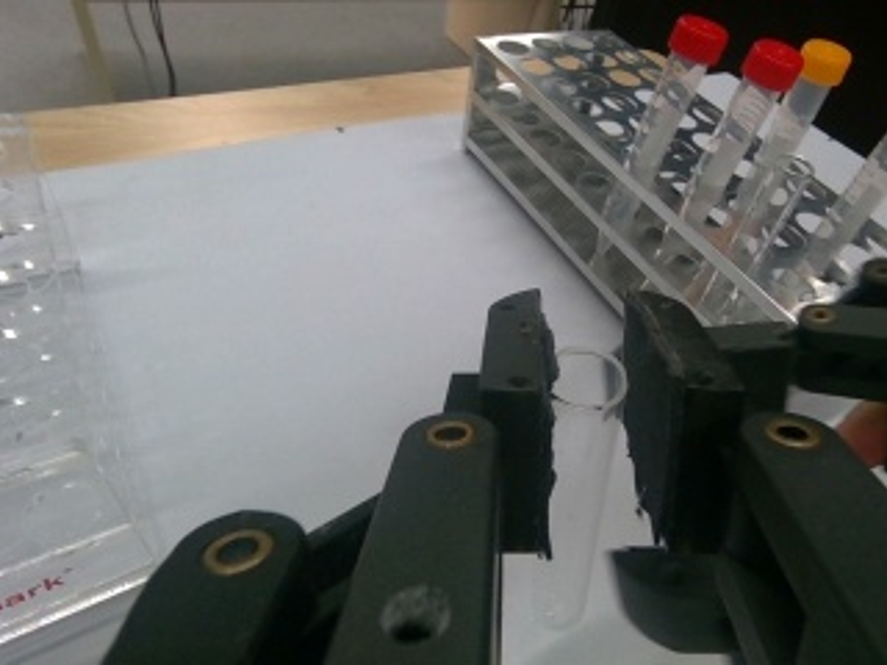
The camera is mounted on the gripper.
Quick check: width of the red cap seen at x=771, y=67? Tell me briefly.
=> Approximately 20 mm.
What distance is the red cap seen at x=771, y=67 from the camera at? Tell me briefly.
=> About 228 mm.
